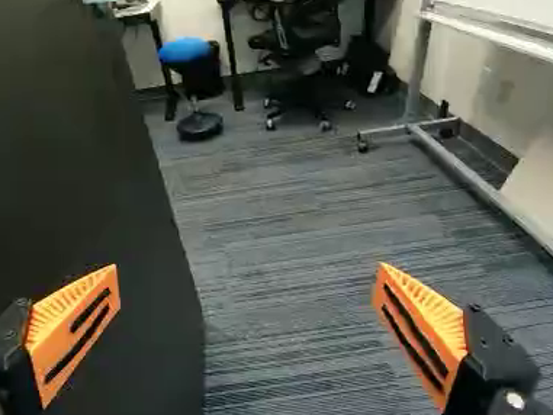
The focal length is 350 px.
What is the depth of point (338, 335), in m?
1.10
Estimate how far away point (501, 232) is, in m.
1.34
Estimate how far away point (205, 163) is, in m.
2.11
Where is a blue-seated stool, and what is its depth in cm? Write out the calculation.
Pixel: (190, 57)
Opposite edges: (185, 38), (210, 137)
Size in the image = √((210 − 185)² + (137 − 38)²) = 102 px
Physical size ≈ 62.1 cm
Depth = focal length × physical size / size in the image = 350 × 62.1 / 102 = 213.1 cm
